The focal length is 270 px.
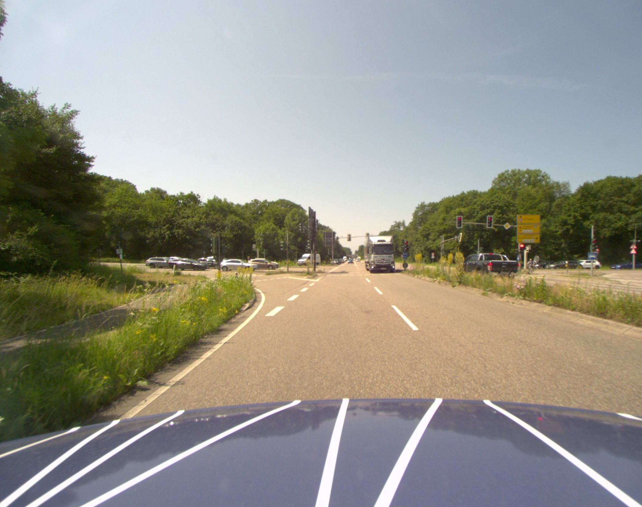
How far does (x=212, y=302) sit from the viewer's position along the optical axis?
26.1 ft

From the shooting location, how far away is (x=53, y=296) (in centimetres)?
1074

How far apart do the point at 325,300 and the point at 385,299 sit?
94.3 inches

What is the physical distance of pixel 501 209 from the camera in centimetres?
5453

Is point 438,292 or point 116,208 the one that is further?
point 116,208

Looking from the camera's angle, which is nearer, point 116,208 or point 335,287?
point 335,287

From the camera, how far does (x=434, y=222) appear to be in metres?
73.9

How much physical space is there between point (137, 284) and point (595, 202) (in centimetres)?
7680

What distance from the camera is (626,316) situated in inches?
187

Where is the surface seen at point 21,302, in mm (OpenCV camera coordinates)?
(-8744, 1466, 8966)

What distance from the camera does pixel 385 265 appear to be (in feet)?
87.9

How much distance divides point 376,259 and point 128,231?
180ft

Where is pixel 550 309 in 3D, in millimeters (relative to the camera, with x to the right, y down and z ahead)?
(5927, 1451, 6482)

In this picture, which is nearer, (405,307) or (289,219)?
(405,307)

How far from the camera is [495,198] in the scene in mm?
56446

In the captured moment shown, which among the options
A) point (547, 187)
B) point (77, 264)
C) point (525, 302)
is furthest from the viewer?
point (547, 187)

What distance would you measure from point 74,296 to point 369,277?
1656 centimetres

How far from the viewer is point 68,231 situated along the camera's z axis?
16.5 metres

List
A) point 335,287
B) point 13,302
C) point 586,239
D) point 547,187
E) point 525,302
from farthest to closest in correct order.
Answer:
point 547,187 → point 586,239 → point 335,287 → point 13,302 → point 525,302

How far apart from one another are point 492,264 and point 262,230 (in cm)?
5436

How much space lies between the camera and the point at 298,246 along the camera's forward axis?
69.5 m

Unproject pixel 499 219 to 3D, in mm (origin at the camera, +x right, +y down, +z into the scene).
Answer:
(37646, -7036, 54267)

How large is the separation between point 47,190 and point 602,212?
77.0m
